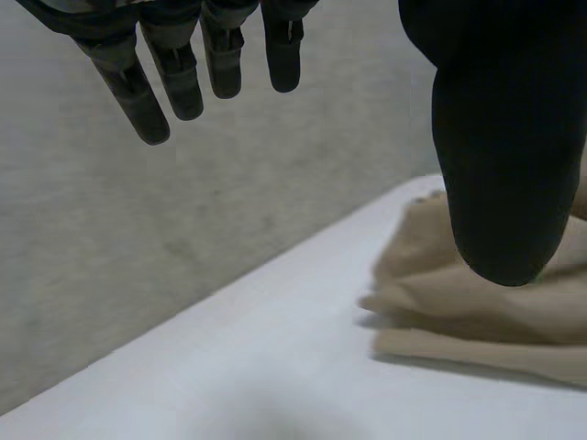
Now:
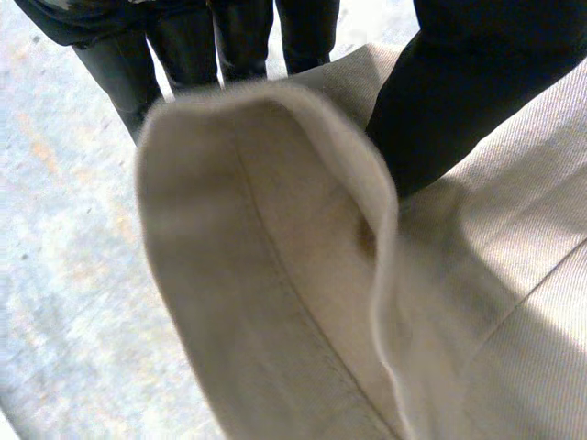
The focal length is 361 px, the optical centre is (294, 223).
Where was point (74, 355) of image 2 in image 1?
out of view
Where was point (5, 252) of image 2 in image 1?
out of view
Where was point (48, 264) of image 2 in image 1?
out of view
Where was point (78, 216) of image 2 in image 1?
out of view
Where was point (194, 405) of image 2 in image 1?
out of view
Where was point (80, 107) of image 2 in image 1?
out of view
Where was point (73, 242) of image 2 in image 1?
out of view
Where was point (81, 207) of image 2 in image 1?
out of view
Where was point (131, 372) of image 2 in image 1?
out of view
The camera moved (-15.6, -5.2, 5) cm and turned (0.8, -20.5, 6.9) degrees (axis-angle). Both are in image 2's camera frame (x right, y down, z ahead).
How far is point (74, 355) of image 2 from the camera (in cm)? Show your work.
Same point in image 1: out of view, so can't triangulate
Depth: about 52.0 cm
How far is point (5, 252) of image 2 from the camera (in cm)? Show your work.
Same point in image 1: out of view, so can't triangulate
Depth: about 50.8 cm
